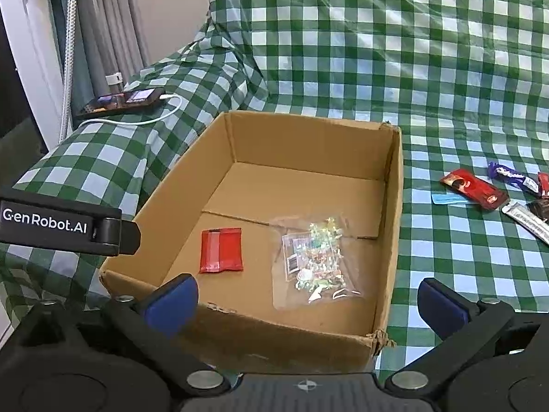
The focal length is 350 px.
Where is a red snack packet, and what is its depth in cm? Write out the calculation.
Pixel: (221, 249)
Edge pixels: (200, 251), (241, 249)
Apparent span = √((241 − 200)² + (251 − 249)²) = 41 px
Physical span ≈ 5.5 cm
Depth = focal length × physical span / apparent span = 350 × 5.5 / 41 = 47.0 cm
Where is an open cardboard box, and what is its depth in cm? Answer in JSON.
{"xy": [393, 211], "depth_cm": 39.3}
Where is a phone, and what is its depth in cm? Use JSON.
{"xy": [123, 102], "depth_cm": 52.1}
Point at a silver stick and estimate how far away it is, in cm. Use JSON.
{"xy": [542, 232], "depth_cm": 47.7}
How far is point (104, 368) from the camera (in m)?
0.053
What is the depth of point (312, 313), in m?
0.387
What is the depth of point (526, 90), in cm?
64.7
